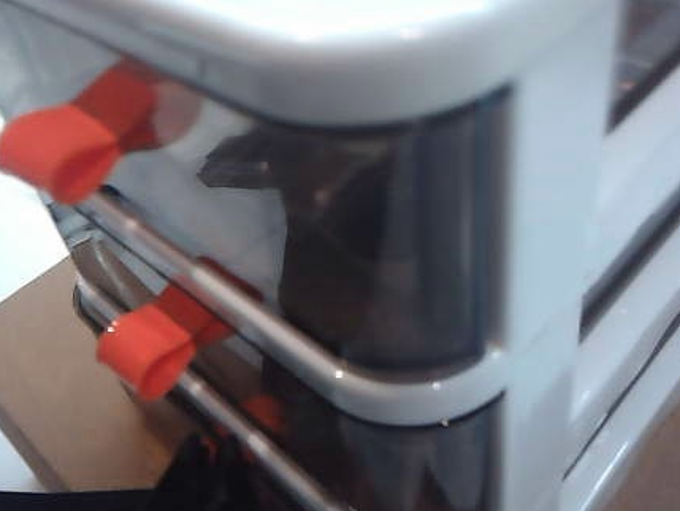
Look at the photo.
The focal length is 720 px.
Along the gripper's pointing direction, the box near column 35, row 394 lies ahead of the fingertips by 10.3 cm.
For alignment with the box near column 35, row 394, the direction of travel is left.
